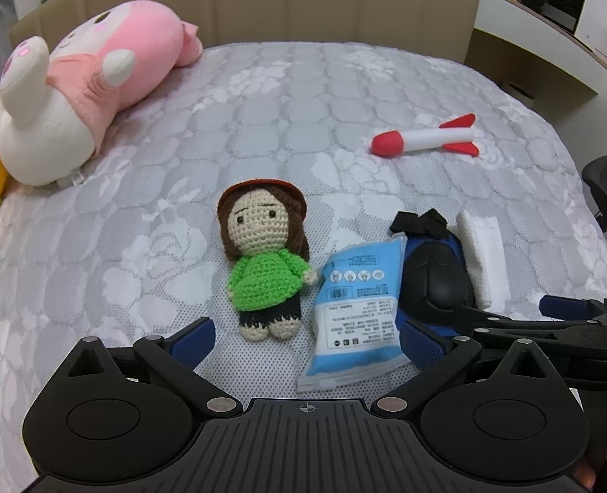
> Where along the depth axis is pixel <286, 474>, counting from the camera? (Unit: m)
0.040 m
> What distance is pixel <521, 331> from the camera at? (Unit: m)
0.116 m
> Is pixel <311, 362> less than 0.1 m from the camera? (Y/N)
N
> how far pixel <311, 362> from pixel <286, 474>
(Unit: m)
0.158 m
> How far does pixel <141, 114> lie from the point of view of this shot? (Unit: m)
0.409 m
